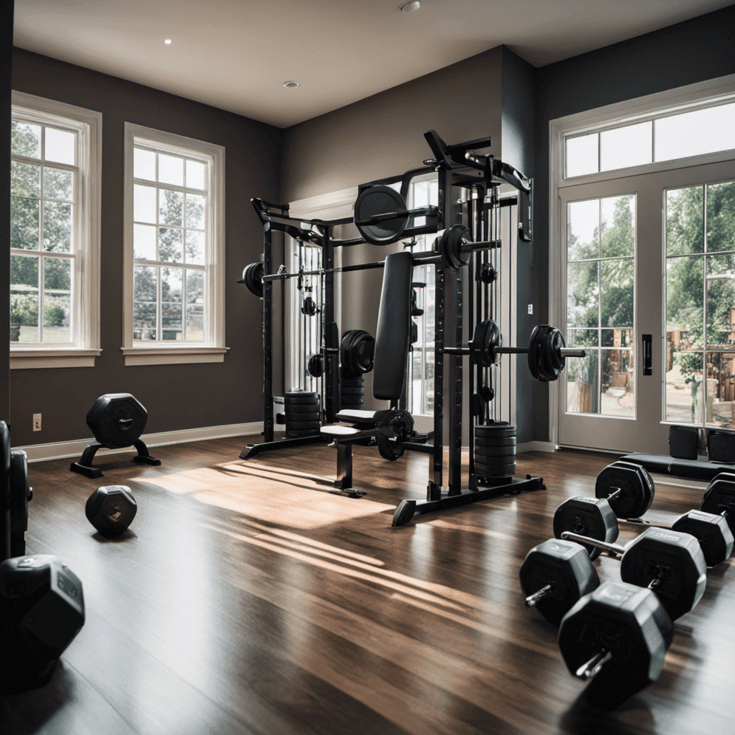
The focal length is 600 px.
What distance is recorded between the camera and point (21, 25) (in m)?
4.33

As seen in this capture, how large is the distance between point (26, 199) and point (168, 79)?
5.37 ft

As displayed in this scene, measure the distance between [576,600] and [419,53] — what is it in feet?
14.4

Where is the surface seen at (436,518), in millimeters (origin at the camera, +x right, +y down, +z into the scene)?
(360, 781, 3125)

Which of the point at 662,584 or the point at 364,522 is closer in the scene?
the point at 662,584

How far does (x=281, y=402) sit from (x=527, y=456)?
7.09 feet

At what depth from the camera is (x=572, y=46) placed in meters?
4.67

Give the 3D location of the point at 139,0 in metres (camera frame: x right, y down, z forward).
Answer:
(-1.53, -2.48, 4.05)

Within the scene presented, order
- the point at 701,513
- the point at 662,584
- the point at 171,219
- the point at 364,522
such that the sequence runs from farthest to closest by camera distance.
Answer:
the point at 171,219, the point at 364,522, the point at 701,513, the point at 662,584

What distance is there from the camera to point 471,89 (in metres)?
4.87

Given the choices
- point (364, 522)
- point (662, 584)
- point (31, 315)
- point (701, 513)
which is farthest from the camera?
point (31, 315)

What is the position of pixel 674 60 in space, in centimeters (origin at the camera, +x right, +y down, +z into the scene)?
(223, -222, 434)

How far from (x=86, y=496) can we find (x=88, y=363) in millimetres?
1721

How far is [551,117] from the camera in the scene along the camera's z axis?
4.98 metres

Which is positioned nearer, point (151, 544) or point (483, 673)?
point (483, 673)

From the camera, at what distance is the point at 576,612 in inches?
59.2

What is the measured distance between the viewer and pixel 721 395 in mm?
4218

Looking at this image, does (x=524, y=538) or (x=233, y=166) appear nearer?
(x=524, y=538)

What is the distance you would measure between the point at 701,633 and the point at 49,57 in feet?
18.7

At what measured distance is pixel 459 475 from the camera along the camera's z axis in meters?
3.41

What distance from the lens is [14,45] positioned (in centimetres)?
467

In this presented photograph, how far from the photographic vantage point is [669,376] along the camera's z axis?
4.44m

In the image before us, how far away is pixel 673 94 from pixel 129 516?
4.51m
